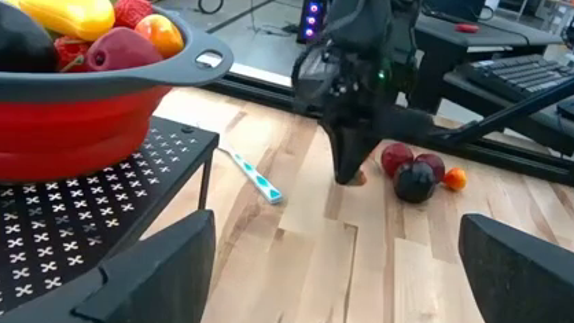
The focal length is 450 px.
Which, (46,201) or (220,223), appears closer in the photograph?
(46,201)

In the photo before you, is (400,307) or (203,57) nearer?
(203,57)

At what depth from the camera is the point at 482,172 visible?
54.5cm

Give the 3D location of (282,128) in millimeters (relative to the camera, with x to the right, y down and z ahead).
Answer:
(-5, -40, 537)

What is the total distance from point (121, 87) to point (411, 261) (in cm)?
29.3

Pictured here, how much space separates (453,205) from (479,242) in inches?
15.88

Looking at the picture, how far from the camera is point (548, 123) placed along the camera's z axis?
71.7cm

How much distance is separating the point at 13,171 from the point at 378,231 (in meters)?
0.302

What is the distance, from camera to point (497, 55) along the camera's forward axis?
0.868m

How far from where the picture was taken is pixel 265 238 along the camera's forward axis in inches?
15.19

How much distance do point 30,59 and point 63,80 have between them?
0.050 meters

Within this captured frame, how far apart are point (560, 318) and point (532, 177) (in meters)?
0.562

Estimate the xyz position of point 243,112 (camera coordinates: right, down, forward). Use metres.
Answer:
(-0.053, -0.062, 0.554)

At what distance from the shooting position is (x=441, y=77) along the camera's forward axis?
2.626 ft

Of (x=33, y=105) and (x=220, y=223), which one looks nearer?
(x=33, y=105)

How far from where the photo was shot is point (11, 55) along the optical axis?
0.215 meters

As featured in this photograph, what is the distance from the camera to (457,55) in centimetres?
78.2

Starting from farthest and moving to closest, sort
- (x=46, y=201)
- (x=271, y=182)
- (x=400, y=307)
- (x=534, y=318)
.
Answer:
(x=271, y=182) → (x=400, y=307) → (x=46, y=201) → (x=534, y=318)

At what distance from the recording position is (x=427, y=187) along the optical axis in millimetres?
470

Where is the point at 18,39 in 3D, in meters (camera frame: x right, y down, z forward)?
(-0.131, -0.060, 0.218)

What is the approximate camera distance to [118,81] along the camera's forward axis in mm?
201

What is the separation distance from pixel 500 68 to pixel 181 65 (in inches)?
28.85

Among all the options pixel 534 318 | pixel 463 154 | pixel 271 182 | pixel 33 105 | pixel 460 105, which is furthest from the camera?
pixel 460 105
